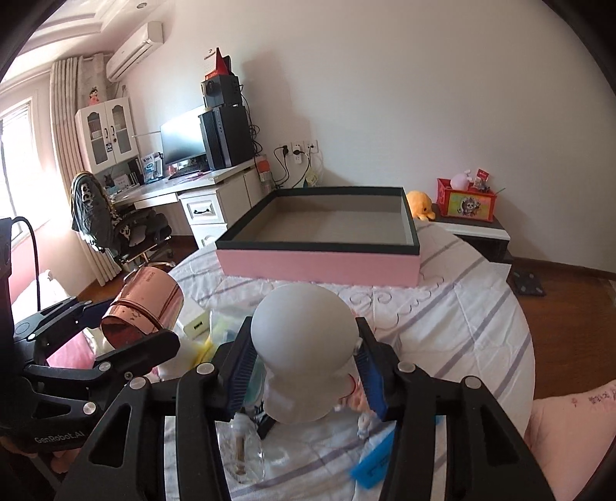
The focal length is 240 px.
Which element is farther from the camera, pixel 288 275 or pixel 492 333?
pixel 288 275

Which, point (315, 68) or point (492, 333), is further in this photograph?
point (315, 68)

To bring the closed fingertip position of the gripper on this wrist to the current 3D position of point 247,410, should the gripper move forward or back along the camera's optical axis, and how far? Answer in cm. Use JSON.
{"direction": "forward", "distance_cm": 4.1}

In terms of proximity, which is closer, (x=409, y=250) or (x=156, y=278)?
(x=156, y=278)

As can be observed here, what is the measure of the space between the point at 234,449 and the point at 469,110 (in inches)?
63.01

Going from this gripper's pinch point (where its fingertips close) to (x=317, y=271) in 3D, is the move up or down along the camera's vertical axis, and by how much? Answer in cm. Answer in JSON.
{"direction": "up", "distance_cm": 2.7}

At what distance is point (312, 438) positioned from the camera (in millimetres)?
150

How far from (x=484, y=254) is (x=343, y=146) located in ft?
3.320

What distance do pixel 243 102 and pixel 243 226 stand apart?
136.9 centimetres

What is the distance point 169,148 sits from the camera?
1.476 meters

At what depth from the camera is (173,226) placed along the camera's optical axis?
2.219 meters

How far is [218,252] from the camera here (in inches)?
13.36

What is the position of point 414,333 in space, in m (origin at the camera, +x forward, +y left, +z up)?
(0.218, -0.114, -0.071)

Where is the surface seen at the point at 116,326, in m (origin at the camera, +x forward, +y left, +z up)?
(0.107, 0.114, -0.038)

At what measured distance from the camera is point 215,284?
1.111ft

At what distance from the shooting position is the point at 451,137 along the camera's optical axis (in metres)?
1.020

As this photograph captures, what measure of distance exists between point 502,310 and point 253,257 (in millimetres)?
334

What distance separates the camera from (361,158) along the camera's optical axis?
4.248ft

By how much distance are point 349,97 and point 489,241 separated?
1095mm

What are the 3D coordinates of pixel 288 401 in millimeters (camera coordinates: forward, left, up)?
(100, 7, -66)

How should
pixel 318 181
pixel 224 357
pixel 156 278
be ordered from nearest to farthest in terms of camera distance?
pixel 224 357 < pixel 156 278 < pixel 318 181

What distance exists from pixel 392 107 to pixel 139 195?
175.1 centimetres

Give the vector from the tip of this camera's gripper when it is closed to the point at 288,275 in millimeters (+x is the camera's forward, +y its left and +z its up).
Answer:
(195, 22, 21)

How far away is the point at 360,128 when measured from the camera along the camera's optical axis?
46.93 inches

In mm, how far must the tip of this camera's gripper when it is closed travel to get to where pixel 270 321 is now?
43

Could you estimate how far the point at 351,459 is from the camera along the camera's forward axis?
0.129 m

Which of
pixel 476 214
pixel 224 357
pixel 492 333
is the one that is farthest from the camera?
pixel 476 214
